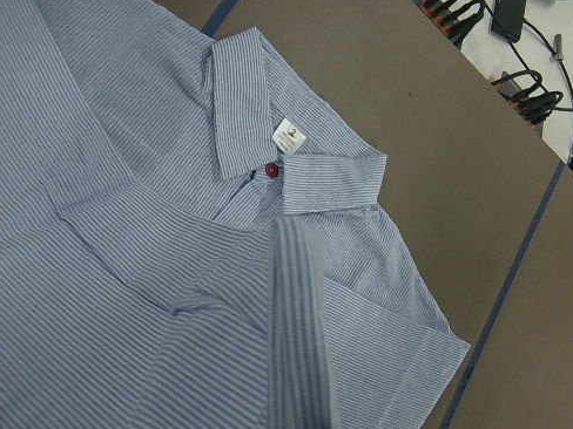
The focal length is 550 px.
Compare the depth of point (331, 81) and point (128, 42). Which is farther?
The more distant is point (331, 81).
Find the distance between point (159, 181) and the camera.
Roughly 40.4 cm from the viewpoint.
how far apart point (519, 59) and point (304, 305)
It's about 69.8 cm.
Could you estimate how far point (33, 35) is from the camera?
It's 36.3 cm away.
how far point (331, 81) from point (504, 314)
Roughly 30.9 cm in a straight line.
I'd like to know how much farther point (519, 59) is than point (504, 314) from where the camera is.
Point (519, 59) is farther by 16.2 cm.
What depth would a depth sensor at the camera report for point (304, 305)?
16.4 cm from the camera.
